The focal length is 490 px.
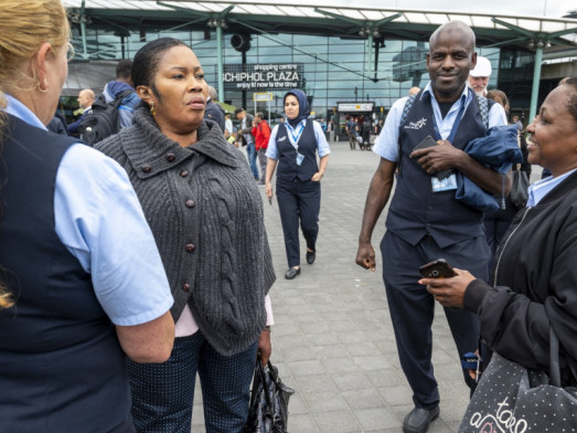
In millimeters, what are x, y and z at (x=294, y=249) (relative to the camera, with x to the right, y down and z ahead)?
(60, 384, 5769)

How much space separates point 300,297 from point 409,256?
241cm

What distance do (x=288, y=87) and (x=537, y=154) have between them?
105 ft

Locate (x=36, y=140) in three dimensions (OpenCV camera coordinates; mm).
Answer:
(-522, -157, 986)

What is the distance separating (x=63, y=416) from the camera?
1107mm

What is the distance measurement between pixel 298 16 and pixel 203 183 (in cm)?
2804

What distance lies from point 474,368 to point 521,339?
77 cm

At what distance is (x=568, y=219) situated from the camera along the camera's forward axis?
5.11 feet

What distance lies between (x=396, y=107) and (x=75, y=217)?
92.9 inches

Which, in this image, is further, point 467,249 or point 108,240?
point 467,249

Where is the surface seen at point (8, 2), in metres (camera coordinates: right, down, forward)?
(-0.58, -0.44, 0.97)

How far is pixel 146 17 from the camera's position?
92.0ft

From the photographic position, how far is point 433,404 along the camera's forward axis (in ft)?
9.79

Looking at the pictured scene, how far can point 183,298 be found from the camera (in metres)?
1.84

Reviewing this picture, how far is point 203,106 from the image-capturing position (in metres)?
2.00

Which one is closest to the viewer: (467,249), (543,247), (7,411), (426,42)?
(7,411)

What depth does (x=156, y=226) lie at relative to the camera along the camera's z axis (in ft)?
5.90

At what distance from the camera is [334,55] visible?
3366 centimetres

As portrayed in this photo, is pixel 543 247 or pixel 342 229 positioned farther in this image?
pixel 342 229

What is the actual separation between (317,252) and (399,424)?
3.87 meters

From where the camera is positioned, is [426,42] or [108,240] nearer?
[108,240]

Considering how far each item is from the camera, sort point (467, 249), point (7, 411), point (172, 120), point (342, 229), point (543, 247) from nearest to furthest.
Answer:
point (7, 411) → point (543, 247) → point (172, 120) → point (467, 249) → point (342, 229)

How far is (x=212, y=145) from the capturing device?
1964 mm
